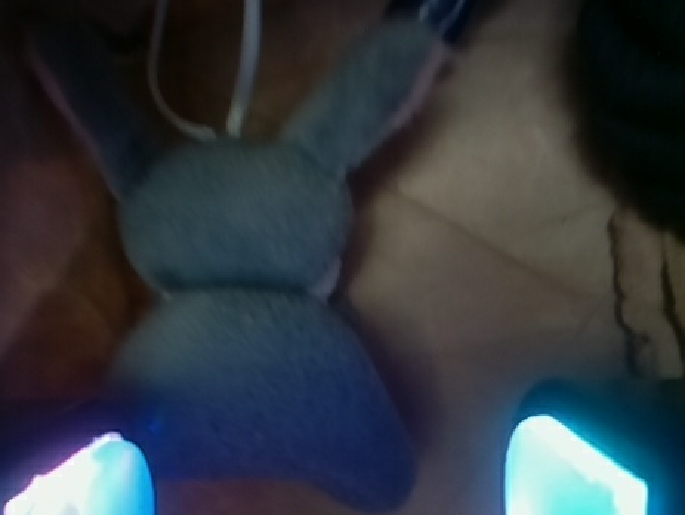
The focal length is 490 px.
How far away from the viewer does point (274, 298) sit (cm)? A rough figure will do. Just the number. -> 7
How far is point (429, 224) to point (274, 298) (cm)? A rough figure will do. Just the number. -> 4
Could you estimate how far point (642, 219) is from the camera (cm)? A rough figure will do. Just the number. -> 9
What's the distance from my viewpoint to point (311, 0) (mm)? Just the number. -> 89
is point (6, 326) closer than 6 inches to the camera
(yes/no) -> Yes.
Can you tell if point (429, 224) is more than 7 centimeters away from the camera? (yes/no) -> Yes.
